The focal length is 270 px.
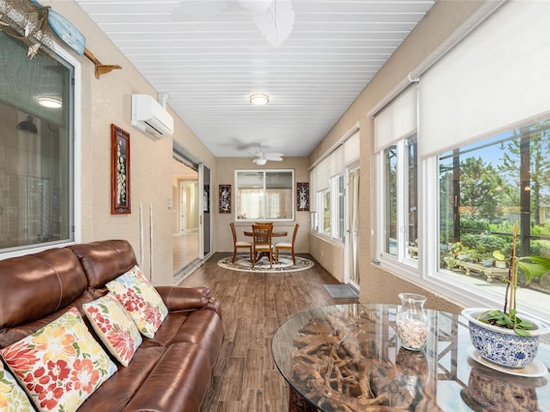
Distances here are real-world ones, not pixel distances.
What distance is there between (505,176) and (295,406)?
5.49 feet

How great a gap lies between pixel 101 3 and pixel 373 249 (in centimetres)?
337

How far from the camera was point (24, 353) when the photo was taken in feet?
3.13

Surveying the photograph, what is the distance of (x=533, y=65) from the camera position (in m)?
1.36

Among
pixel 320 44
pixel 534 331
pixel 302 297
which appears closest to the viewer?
pixel 534 331

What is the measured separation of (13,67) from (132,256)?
54.6 inches

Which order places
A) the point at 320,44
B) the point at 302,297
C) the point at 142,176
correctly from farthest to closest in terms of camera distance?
the point at 302,297
the point at 142,176
the point at 320,44

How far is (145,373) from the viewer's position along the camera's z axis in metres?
1.26

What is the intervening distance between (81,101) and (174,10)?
3.52ft

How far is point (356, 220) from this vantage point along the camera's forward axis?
4.19 m

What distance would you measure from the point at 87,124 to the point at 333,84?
8.50 feet

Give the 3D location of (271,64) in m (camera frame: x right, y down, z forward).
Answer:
(-0.04, -1.44, 2.72)

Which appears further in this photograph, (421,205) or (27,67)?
(421,205)

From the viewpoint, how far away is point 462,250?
198 centimetres

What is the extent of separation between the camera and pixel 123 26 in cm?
210

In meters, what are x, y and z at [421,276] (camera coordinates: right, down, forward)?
(1.19, 0.57, 2.26)

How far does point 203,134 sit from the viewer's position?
17.4ft

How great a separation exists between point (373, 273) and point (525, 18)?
8.00 feet

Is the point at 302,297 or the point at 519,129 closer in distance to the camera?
the point at 519,129

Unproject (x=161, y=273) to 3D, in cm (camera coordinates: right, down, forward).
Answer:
(-148, 87, 339)

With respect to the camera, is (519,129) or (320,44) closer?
(519,129)

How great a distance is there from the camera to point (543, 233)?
1.38 metres

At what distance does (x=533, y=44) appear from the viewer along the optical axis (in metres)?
1.36
